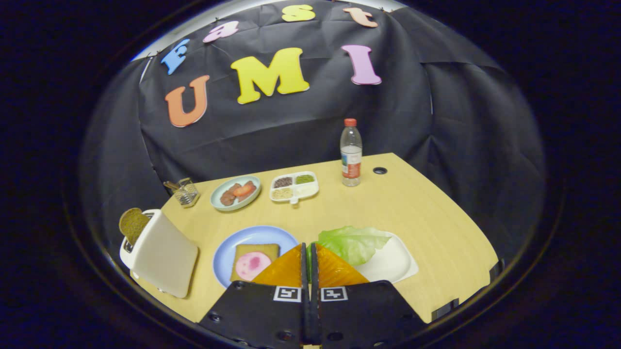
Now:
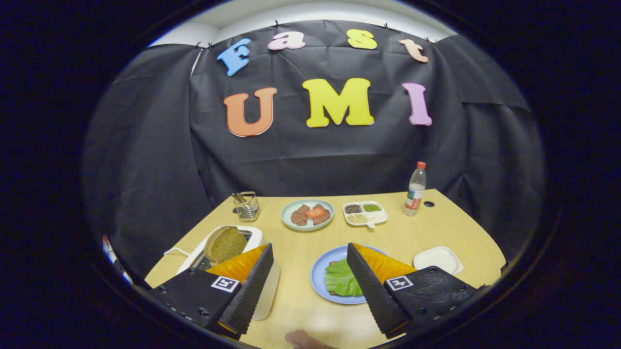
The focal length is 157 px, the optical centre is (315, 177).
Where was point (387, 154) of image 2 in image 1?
[328, 120]
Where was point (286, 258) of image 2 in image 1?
[207, 239]
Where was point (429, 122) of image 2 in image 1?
[377, 81]
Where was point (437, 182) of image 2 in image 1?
[397, 146]
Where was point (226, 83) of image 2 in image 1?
[167, 82]
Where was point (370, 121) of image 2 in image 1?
[305, 87]
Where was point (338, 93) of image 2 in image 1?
[267, 65]
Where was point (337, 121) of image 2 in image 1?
[269, 92]
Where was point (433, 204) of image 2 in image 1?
[385, 171]
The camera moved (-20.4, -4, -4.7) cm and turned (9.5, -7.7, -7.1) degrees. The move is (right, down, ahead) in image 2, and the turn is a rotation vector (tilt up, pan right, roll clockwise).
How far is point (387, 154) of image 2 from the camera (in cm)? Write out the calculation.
In image 1: (328, 120)
Lens distortion: too large to triangulate
Depth by eye: about 79.4 cm
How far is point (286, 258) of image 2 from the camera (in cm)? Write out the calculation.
In image 1: (207, 239)
Lens distortion: too large to triangulate
Depth by eye: about 37.7 cm
